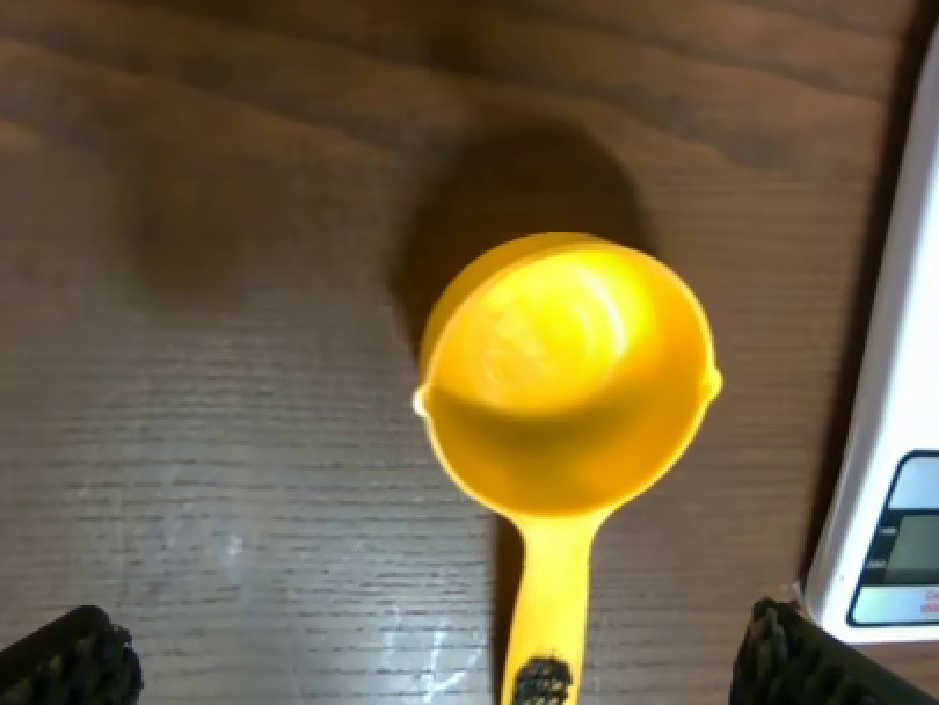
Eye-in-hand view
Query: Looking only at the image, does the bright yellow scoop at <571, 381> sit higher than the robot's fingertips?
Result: Yes.
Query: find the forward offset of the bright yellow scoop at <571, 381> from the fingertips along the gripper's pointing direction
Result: 10.1 cm.
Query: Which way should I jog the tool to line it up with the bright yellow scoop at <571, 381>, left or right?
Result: It's right for the bright yellow scoop at <571, 381>.
